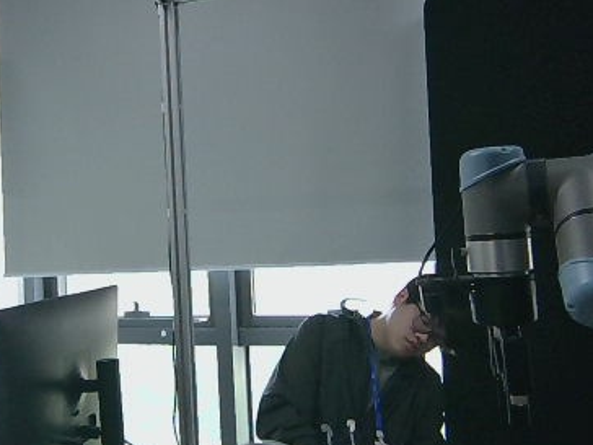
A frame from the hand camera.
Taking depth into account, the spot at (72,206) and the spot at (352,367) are 1.3 m apart.
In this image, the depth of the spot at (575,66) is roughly 2.3 m.
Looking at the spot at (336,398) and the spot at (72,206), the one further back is the spot at (72,206).
